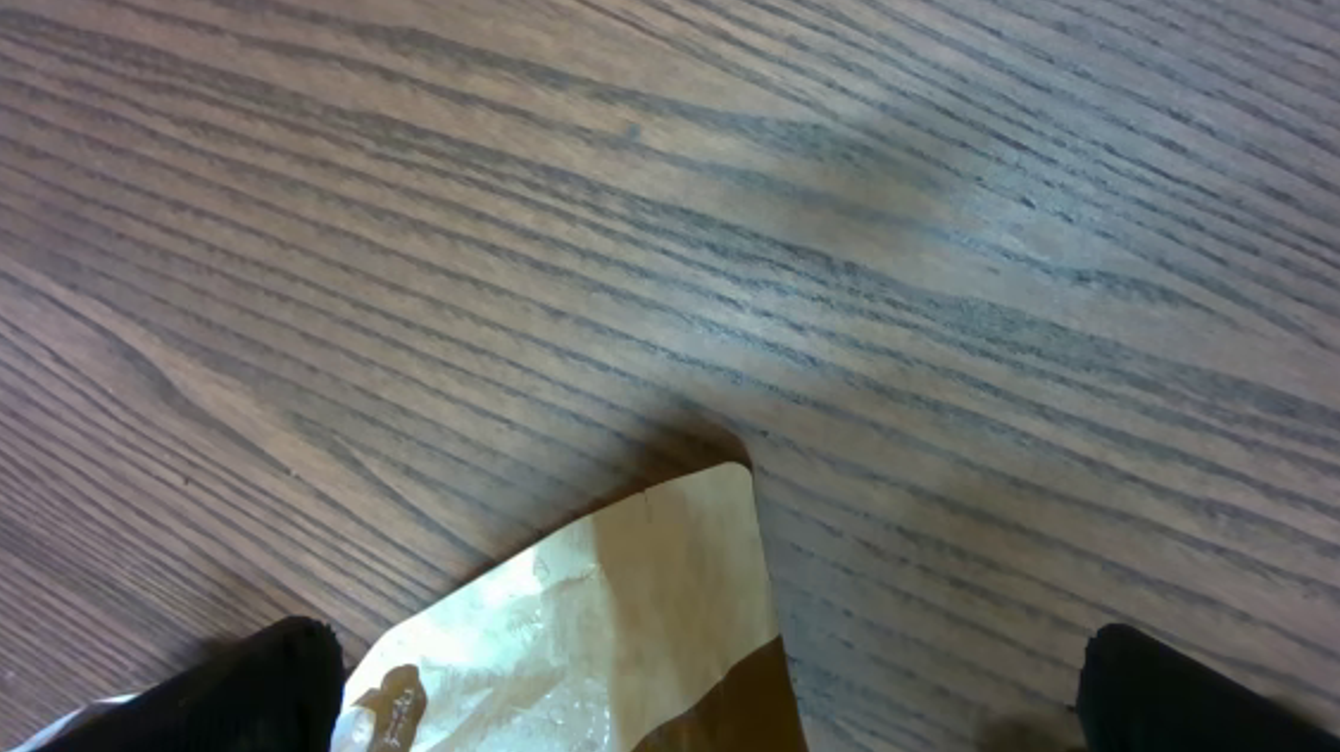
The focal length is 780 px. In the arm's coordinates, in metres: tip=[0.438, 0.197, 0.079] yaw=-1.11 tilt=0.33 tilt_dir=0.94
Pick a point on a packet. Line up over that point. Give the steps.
Packet: pixel (581, 688)
Where the gripper would land: (773, 482)
Gap right in the image ~ -0.031 m
Gap up in the image ~ -0.029 m
Image right, in the arm's axes = (cos(yaw), sin(yaw)) = (cos(-1.11), sin(-1.11)) = (0.445, -0.896)
Image up, in the arm's axes = (-sin(yaw), cos(yaw)) = (0.896, 0.445)
Move = gap right * image right + gap up * image up = -0.031 * (0.445, -0.896) + (-0.029) * (0.896, 0.445) = (-0.040, 0.015) m
Goal = tip + move = (0.438, 0.197) + (-0.040, 0.015) = (0.398, 0.212) m
Length of the move = sqrt((-0.040)**2 + 0.015**2) = 0.043 m
Lined up before the move (within 0.02 m)? 0.043 >= 0.02, so no
